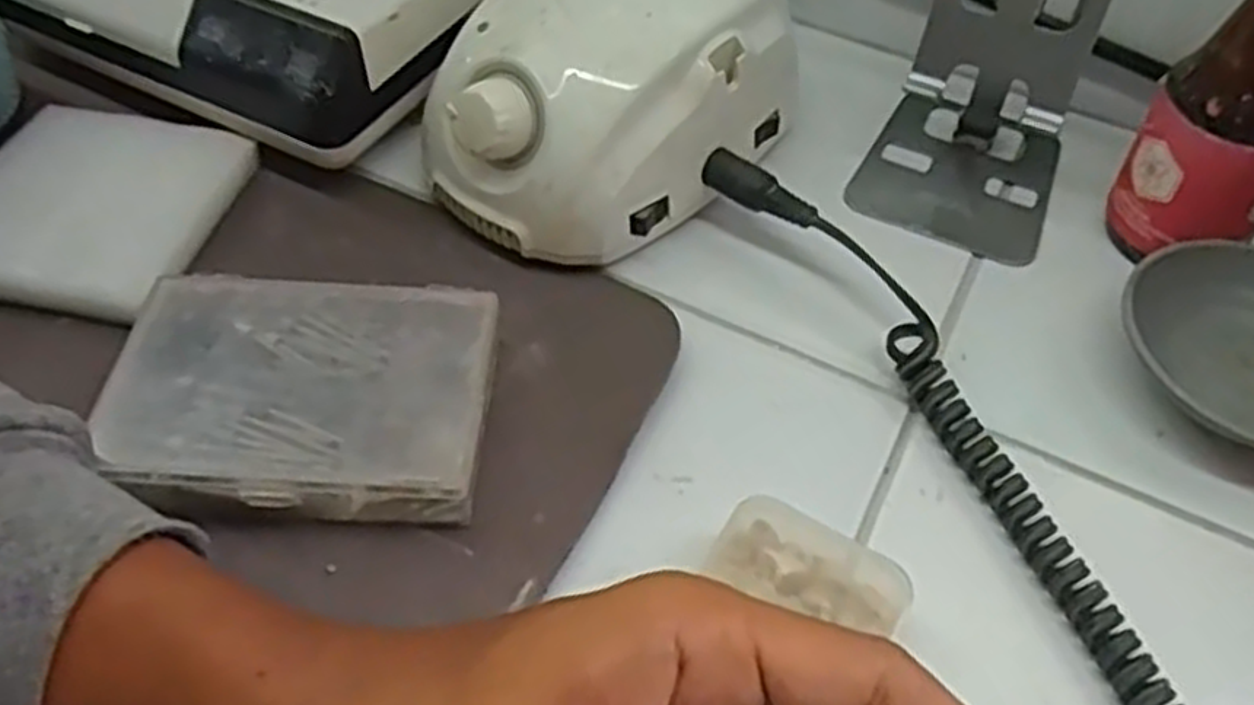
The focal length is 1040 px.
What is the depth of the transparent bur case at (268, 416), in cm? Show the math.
Edge pixels: (101, 388), (488, 406)
Physical span ≈ 12.6 cm
Span in the image = √((488 − 101)² + (406 − 388)²) = 387 px
Distance = focal length × physical span / span in the image = 1040 × 12.6 / 387 = 33.9 cm
